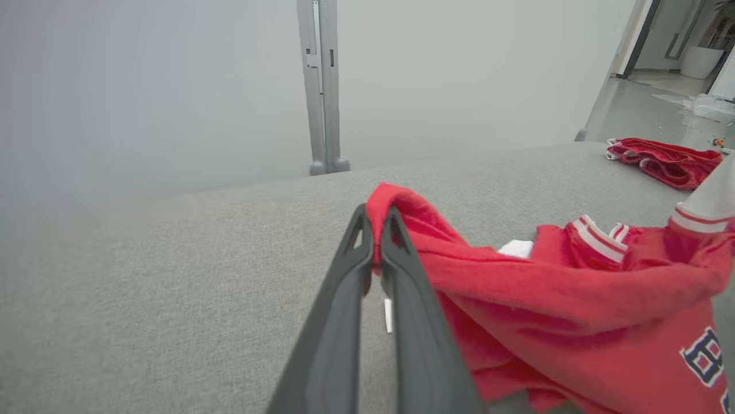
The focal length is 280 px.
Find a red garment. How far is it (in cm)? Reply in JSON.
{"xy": [680, 165], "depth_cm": 39.9}
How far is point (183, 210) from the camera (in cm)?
33.1
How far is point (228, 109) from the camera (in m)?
0.595
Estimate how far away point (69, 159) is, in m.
0.533
